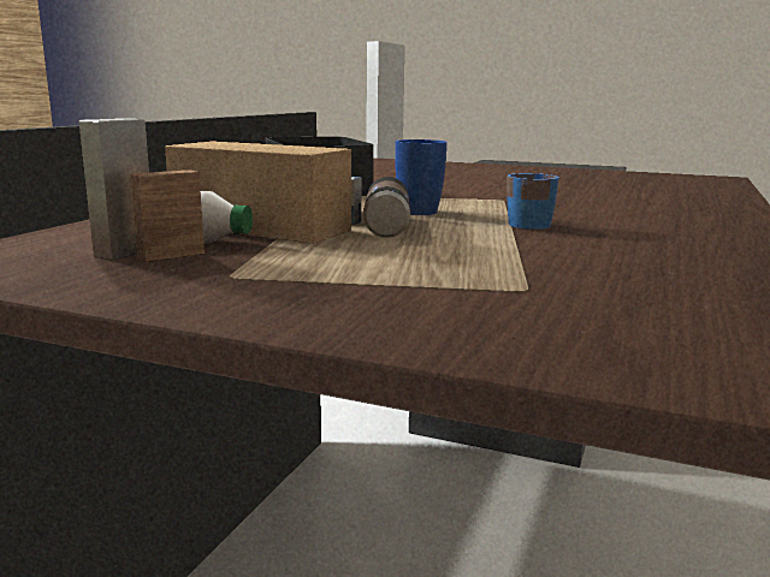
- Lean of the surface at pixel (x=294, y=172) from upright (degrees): 0°
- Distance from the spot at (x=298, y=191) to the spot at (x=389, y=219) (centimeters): 11 centimetres
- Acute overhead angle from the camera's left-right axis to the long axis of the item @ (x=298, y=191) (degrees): 26°
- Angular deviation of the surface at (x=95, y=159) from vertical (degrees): 0°
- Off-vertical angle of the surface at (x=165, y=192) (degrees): 0°
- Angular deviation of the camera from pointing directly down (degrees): 74°
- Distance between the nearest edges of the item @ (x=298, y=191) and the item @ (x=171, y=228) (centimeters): 8 centimetres
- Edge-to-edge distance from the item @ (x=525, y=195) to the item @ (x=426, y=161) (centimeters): 9 centimetres
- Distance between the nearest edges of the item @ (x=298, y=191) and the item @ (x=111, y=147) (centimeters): 10 centimetres
